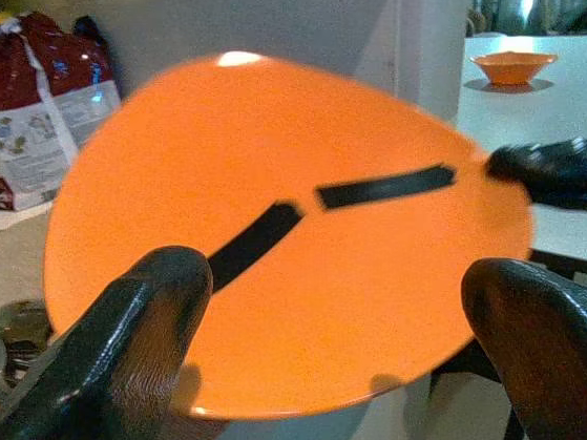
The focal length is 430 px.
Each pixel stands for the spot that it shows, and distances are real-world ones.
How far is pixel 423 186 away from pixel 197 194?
125mm

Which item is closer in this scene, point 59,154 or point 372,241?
point 372,241

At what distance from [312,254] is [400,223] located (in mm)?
53

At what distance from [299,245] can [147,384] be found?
14.2cm

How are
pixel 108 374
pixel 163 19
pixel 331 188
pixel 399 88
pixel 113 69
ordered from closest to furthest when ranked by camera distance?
pixel 108 374
pixel 331 188
pixel 399 88
pixel 163 19
pixel 113 69

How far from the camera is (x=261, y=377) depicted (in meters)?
0.14

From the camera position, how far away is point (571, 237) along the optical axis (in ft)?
1.41

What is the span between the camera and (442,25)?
30.8cm

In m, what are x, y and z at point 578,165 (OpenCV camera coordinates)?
(0.141, -0.027, 0.208)

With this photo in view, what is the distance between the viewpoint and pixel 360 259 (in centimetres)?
20.3

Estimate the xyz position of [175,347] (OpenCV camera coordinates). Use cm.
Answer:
(-2.4, 2.6, 8.5)

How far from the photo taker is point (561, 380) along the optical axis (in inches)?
2.76

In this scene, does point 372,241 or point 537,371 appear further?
point 372,241

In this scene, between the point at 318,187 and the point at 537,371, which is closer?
the point at 537,371

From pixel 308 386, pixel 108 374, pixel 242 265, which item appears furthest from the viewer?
pixel 242 265

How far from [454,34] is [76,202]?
295 millimetres

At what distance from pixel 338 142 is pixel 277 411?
177mm

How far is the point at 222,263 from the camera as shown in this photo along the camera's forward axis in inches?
7.73

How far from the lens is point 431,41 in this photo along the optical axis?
0.30 meters

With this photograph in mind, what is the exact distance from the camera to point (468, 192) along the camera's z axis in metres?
0.23

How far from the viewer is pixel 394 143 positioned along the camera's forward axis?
0.862 feet

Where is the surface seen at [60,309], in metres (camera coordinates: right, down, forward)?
(-0.085, 0.033, 0.155)
